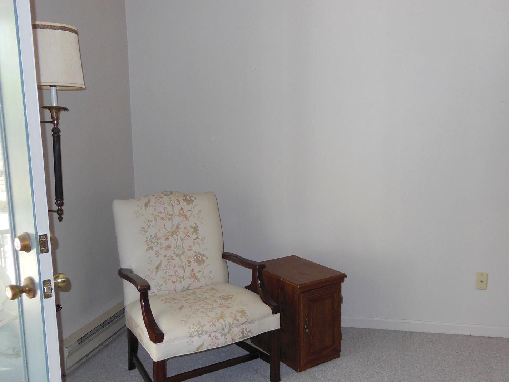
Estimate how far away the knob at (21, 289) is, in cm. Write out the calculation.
Endpoints: (5, 289), (36, 289)
Physical span ≈ 9.5 cm
Span in pixels = 36 - 5 = 31 px
Focal length ≈ 530 px
Distance from the camera = focal length · physical span / span in pixels = 530 · 9.5 / 31 = 162.4 cm
